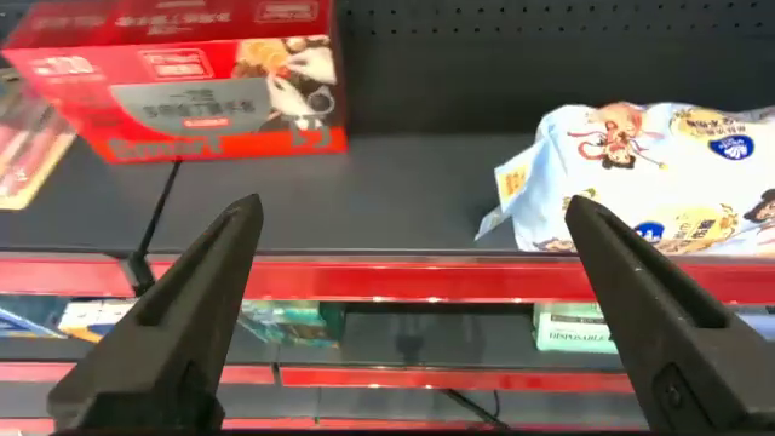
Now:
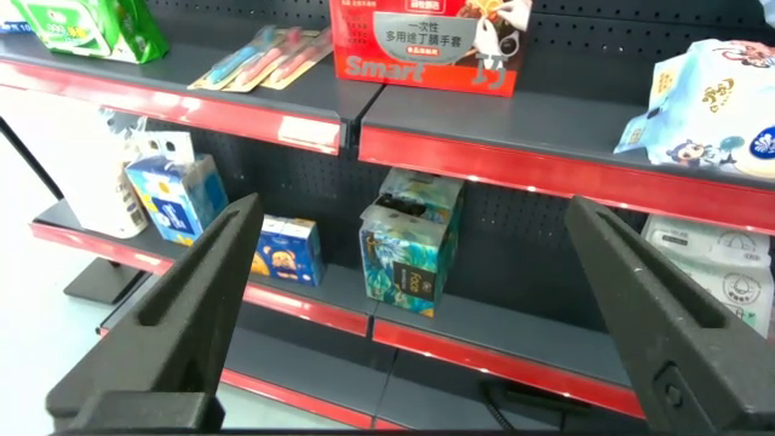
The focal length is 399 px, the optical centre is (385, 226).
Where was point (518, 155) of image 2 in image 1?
[360, 269]
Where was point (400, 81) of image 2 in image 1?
[196, 156]
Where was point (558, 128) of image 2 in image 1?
[407, 208]
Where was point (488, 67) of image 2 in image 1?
[304, 127]
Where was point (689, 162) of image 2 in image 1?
[560, 251]
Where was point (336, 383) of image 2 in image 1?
[269, 396]
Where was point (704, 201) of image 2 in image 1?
[579, 284]
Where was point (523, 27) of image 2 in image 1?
[331, 80]
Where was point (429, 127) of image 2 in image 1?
hidden
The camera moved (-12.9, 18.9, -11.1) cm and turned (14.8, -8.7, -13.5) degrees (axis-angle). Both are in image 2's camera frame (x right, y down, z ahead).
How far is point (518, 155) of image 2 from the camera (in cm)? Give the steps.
Match in image 1: (360, 269)
Lens distortion: small
Corrected for the turn = (360, 269) rotated by (-14.8, 8.7, 13.5) degrees = (398, 378)
Disparity in y = 378 - 155 = 223 px
Pixels from centre = 378 - 226 = 152 px
Depth = (focal length · move down - pixels from centre · move ahead) / disparity = (399 · 18.9 - 152 · (-11.1)) / 223 = (7541.1 - (-1687.2)) / 223 = 9228.3 / 223 = 41.4 cm
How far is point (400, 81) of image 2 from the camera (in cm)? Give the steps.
Match in image 1: (196, 156)
Lens distortion: small
Corrected for the turn = (196, 156) rotated by (-14.8, 8.7, 13.5) degrees = (277, 228)
Disparity in y = 228 - 81 = 147 px
Pixels from centre = 228 - 226 = 2 px
Depth = (focal length · move down - pixels from centre · move ahead) / disparity = (399 · 18.9 - 2 · (-11.1)) / 147 = (7541.1 - (-22.2)) / 147 = 7563.3 / 147 = 51.5 cm
